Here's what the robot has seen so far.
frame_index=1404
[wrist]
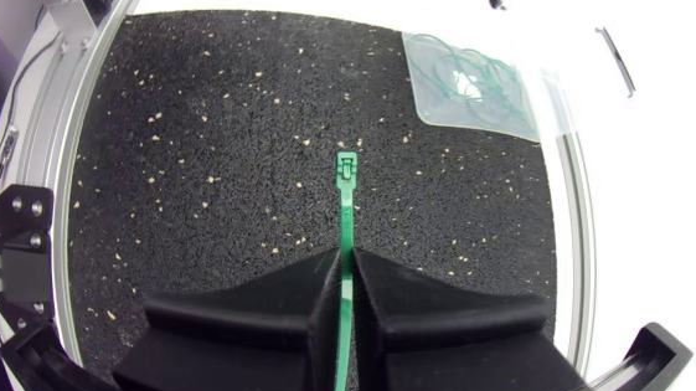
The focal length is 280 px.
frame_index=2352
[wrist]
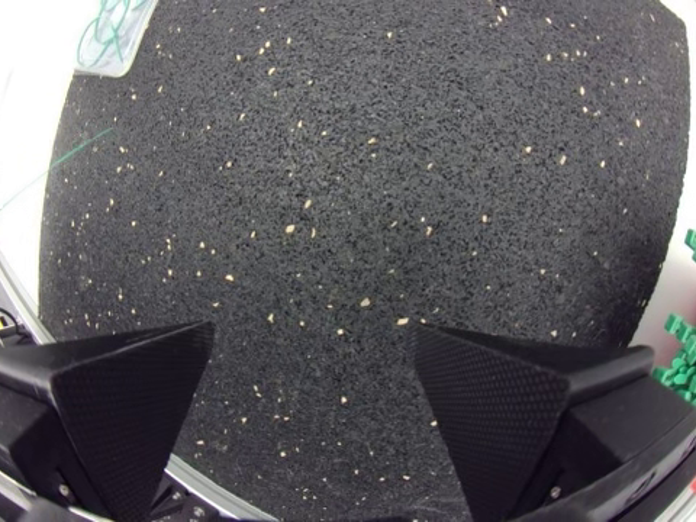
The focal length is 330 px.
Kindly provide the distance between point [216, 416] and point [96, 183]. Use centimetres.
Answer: roughly 25.2 cm
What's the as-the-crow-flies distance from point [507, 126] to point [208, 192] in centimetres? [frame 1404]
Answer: It's about 35.7 cm.
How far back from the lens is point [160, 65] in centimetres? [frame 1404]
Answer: It's about 21.9 cm away.
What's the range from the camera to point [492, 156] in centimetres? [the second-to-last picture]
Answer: About 31.4 cm.
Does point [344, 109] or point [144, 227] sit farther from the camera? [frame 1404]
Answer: Point [344, 109] is further away.
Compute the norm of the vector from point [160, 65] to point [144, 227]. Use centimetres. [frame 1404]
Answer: Approximately 16.3 cm.
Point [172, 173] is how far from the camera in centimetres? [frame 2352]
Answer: It's 22.3 cm away.
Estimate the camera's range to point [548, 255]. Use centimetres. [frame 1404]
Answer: Looks like 31.8 cm.
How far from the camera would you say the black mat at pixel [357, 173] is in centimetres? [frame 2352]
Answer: The depth is 19.2 cm.
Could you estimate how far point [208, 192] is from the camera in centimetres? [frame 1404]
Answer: It's 21.7 cm away.
